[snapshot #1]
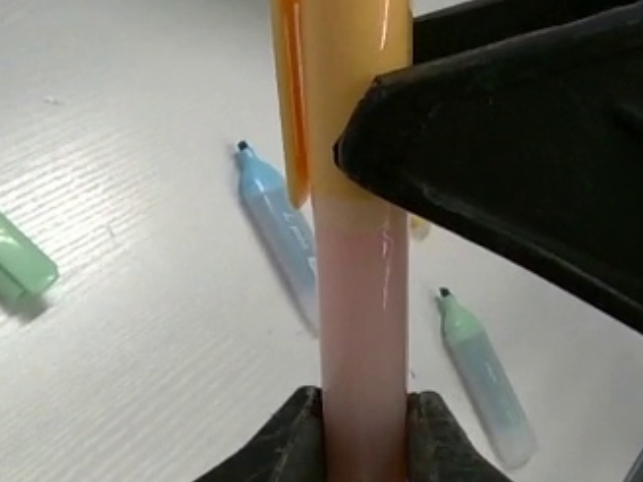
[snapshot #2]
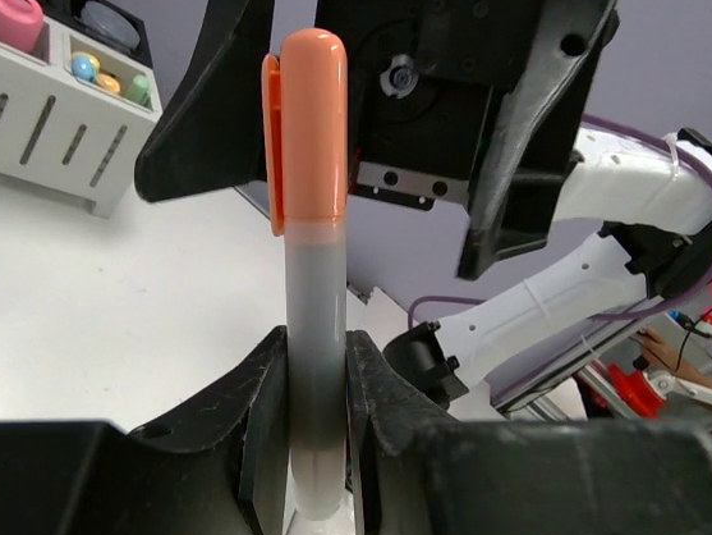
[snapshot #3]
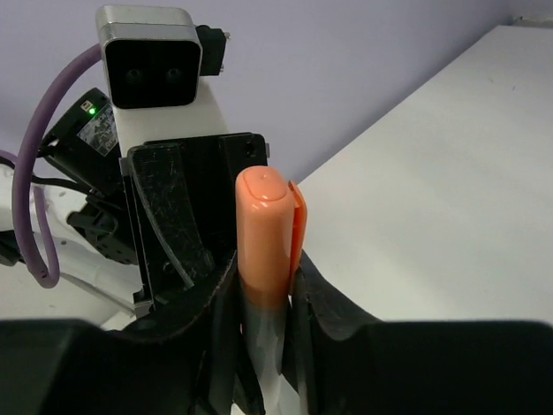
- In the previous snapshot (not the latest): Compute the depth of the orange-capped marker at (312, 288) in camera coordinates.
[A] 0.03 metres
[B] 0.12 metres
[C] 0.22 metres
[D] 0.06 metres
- B
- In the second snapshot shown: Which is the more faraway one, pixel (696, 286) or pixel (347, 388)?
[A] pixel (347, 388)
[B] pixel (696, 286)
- B
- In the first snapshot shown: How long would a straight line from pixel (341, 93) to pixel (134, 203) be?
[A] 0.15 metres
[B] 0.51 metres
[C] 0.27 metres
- C
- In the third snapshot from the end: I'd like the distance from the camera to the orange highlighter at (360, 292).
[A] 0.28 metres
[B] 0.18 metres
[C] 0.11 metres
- C
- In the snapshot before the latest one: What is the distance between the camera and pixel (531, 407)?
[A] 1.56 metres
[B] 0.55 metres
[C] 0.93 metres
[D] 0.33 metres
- C
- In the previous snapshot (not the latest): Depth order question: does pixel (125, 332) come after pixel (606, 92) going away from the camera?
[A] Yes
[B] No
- B
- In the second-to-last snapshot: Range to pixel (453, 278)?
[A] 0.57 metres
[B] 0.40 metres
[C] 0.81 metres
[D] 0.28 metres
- C
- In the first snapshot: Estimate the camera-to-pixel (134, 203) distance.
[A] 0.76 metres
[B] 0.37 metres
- B
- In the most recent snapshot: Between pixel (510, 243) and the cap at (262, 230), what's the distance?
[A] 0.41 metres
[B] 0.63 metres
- A
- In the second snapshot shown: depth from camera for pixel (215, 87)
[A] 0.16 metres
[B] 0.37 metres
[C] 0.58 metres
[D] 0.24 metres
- A
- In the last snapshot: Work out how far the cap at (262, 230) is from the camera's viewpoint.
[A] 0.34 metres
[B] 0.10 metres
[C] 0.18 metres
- B
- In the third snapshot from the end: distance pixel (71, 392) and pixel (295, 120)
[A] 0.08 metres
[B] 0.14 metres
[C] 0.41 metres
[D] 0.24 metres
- D
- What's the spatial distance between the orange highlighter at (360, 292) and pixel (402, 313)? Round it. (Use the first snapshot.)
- 0.01 metres.
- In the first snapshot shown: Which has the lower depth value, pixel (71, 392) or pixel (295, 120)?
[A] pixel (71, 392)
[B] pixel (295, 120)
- B
